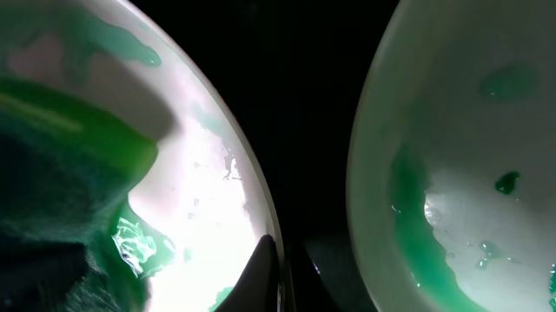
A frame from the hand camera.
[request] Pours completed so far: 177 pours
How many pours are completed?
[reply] 177 pours have been completed.
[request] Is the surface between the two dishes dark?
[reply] Yes, it's black
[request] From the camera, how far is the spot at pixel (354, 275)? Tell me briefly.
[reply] Its depth is about 10.2 centimeters.
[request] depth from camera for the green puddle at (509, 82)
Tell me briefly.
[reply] The green puddle at (509, 82) sits about 6.5 centimeters away.
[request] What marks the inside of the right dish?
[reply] Green splotches and drops
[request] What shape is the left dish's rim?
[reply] Curved, like part of a circle
